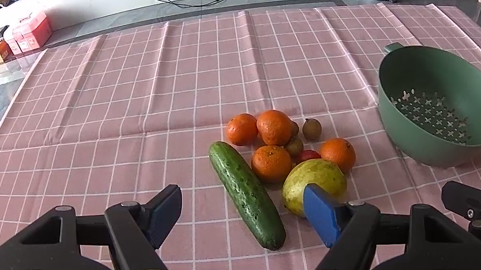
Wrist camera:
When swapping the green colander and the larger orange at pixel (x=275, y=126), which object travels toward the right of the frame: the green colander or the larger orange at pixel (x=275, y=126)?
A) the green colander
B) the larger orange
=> B
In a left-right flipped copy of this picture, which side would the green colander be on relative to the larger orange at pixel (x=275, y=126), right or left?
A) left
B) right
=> A
